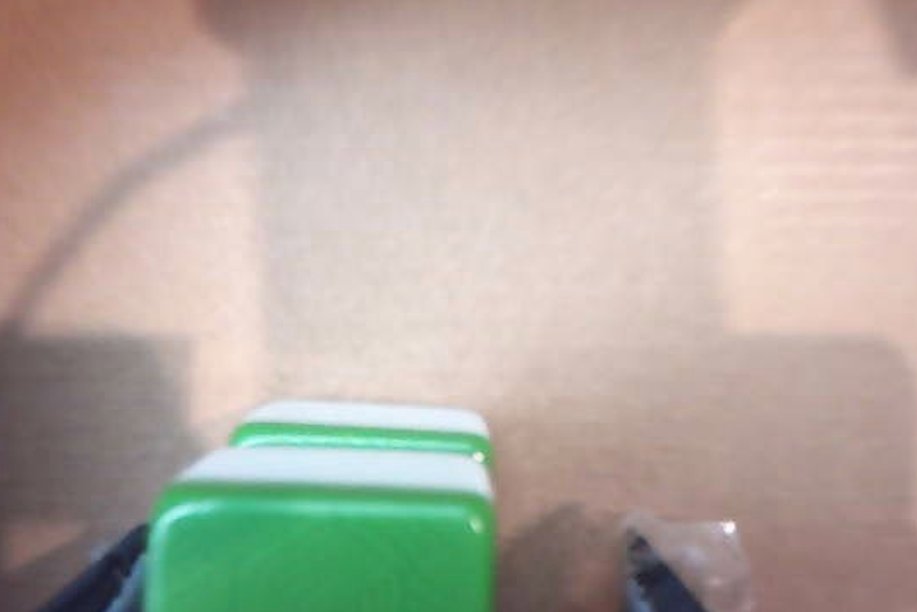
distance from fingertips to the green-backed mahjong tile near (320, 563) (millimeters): 28
